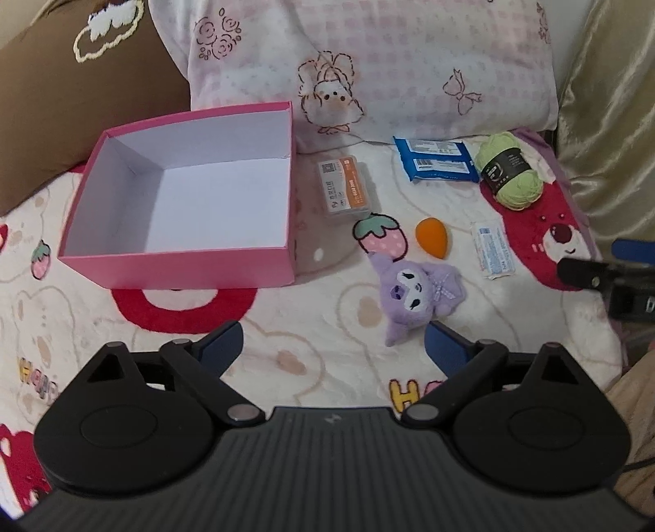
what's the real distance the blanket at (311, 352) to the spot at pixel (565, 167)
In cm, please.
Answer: Around 89.9 cm.
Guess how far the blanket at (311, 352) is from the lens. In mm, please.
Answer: Around 320 mm.
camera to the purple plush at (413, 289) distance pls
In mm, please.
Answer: Around 318 mm.
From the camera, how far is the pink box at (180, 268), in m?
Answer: Around 0.291 m.
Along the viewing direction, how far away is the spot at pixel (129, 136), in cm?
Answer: Around 34.7 cm.
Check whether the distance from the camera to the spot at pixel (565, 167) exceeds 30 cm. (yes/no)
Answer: Yes.
